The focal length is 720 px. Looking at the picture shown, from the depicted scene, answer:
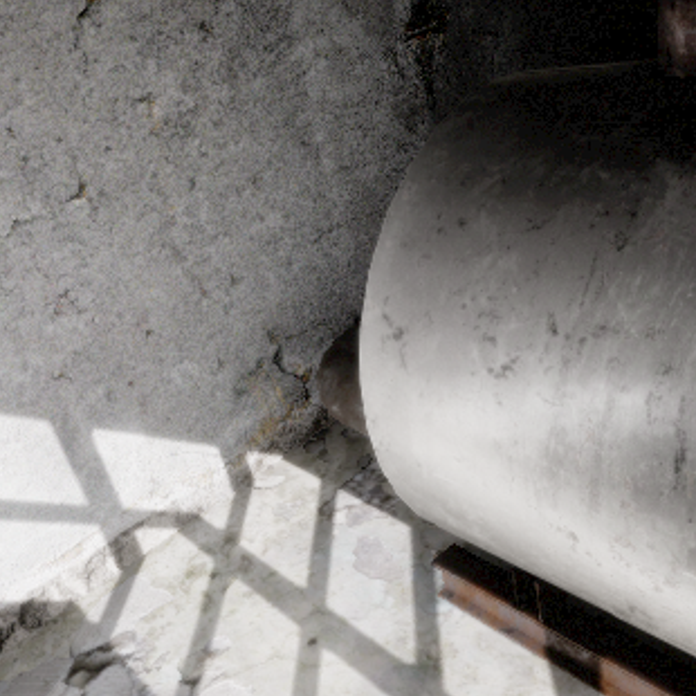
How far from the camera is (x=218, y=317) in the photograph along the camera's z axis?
7.13 m

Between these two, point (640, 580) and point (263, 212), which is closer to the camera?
point (640, 580)

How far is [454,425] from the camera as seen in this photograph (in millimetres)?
4162

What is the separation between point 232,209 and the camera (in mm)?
6973

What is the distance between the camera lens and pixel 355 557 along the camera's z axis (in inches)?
255

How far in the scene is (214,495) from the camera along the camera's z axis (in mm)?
7554

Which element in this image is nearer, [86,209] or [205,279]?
[86,209]

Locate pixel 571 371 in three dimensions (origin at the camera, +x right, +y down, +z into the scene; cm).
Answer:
(109, 11, 353)

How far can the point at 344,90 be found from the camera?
760 cm

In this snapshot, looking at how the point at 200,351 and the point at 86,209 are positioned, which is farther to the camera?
the point at 200,351

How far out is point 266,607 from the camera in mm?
6172

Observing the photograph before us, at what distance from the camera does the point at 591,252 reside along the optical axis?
11.5ft

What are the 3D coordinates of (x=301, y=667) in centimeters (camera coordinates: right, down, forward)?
(-36, 246, 555)

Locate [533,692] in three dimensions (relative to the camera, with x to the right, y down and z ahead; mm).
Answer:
(1270, 2371, 4987)

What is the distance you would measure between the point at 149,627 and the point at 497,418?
158 inches

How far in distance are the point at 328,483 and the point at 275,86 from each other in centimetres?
404

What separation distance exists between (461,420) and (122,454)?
3.85 metres

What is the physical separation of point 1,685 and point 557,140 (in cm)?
603

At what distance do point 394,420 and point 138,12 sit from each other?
4.09 m

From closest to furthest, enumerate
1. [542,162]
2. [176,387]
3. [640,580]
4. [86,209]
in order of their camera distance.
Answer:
[640,580] < [542,162] < [86,209] < [176,387]

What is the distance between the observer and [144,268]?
6477 millimetres

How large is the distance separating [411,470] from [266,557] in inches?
103

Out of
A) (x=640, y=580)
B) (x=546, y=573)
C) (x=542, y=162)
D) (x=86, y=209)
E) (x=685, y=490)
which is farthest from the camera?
(x=86, y=209)
